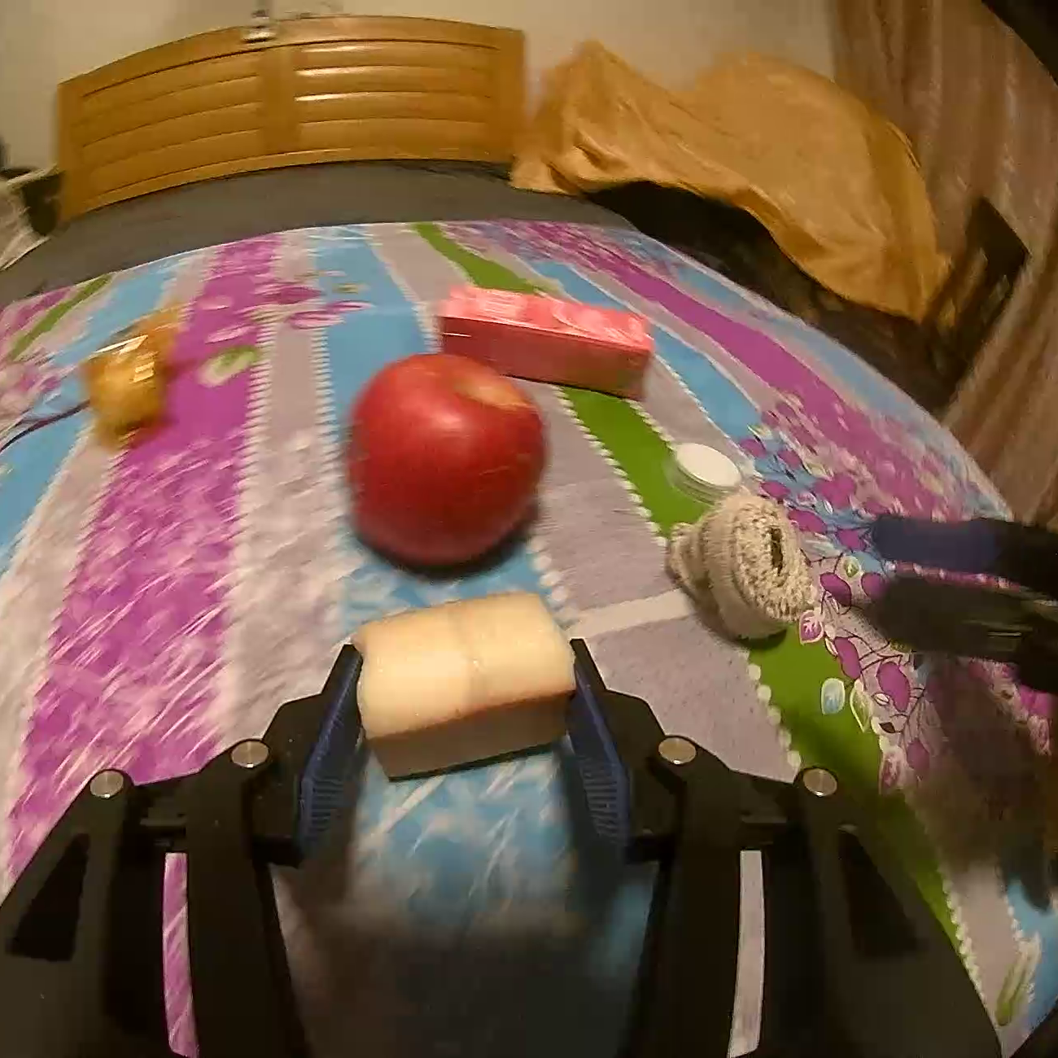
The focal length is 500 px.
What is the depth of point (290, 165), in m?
1.127
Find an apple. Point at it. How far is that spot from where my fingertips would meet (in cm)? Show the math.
Where the fingertips would meet: at (463, 667), depth ≈ 13.1 cm
Apple: at (444, 439), depth ≈ 16.5 cm
Forward = object depth − fingertip depth = 16.5 − 13.1 = 3.4 cm
Right of the fingertips ≈ -0.6 cm
Down from the fingertips ≈ -6.8 cm
Total distance = √(forward² + right² + down²) = √(3.4² + (-0.6)² + (-6.8)²) = 7.6 cm
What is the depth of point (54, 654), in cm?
13.4
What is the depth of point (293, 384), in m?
0.274
